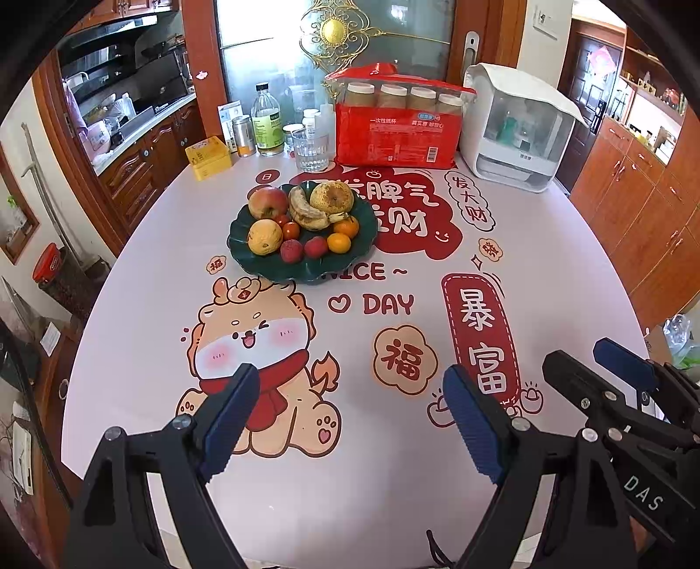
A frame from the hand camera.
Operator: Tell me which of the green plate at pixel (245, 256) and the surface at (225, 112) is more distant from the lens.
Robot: The surface at (225, 112).
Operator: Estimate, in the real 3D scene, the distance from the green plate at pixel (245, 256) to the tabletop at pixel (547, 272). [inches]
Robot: 20.9 inches.
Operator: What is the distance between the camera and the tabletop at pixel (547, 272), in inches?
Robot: 15.9 inches.
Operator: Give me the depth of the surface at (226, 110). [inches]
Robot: 21.5 inches.
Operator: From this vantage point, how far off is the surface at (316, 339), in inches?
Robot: 13.0 inches.
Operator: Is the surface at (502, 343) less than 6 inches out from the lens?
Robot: No.
